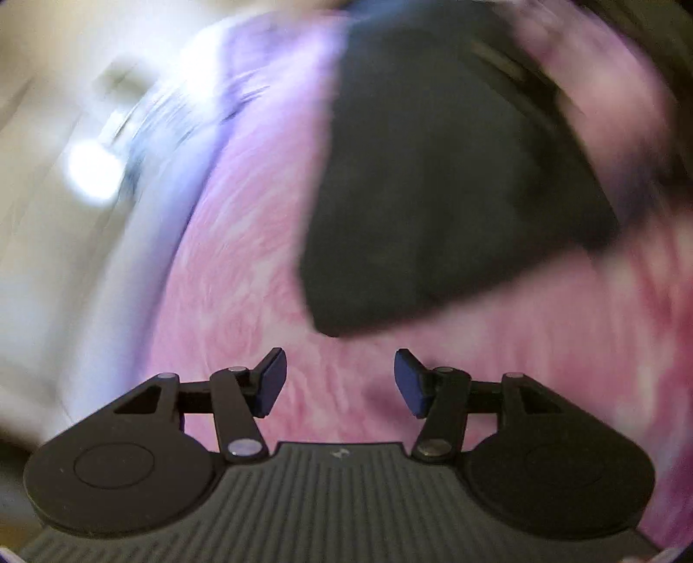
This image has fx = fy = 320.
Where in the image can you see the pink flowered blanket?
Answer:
(243, 269)
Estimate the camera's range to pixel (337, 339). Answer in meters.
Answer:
0.217
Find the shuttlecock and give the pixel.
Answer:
Can't see any shuttlecock
